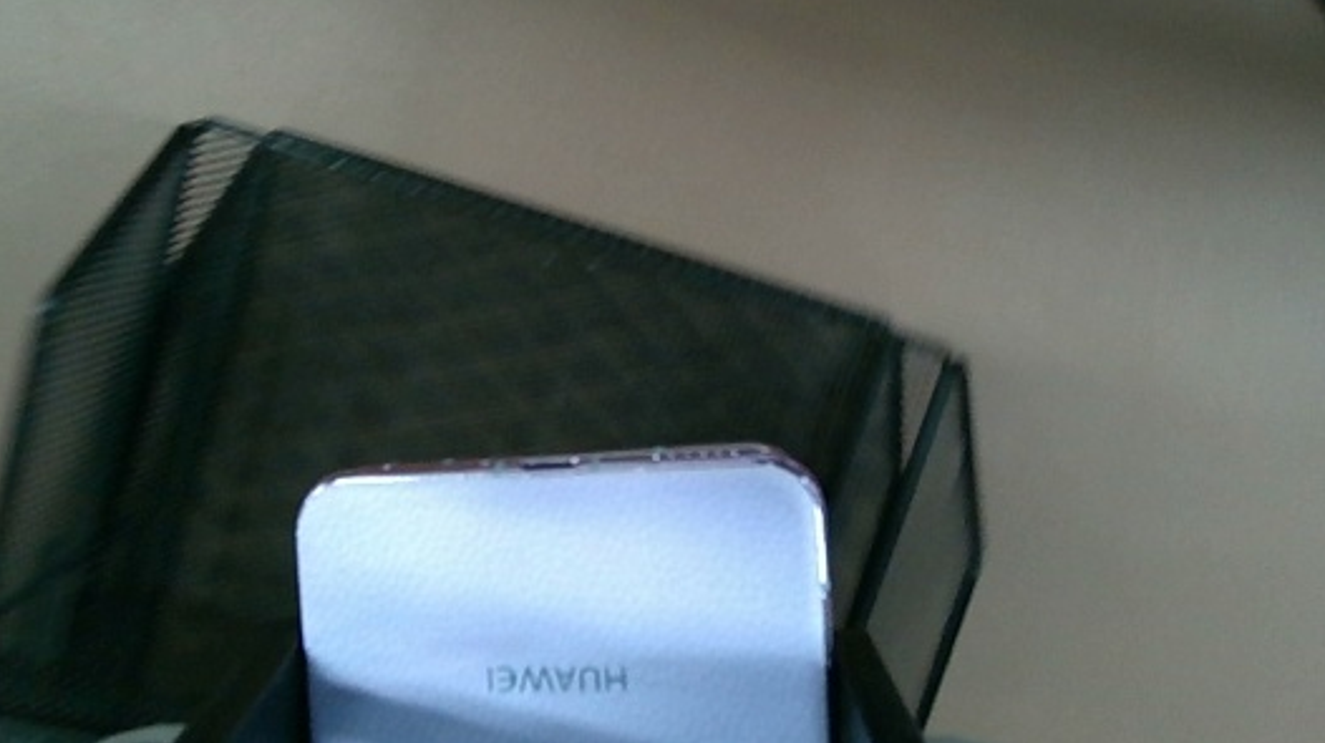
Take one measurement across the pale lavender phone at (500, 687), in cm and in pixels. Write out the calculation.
Physical span: about 7.4 cm
Edges: (312, 696), (825, 673)
Apparent span = sqrt((825 - 312)^2 + (696 - 673)^2) = 514 px
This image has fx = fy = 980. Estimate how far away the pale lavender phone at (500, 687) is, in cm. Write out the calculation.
Distance from the camera = focal length * physical span / apparent span = 980 * 7.4 / 514 = 14.1 cm
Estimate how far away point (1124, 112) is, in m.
0.375
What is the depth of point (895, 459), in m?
0.367
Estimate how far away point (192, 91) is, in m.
0.341
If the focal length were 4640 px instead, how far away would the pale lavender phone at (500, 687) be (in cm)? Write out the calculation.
Distance from the camera = focal length * physical span / apparent span = 4640 * 7.4 / 514 = 66.8 cm
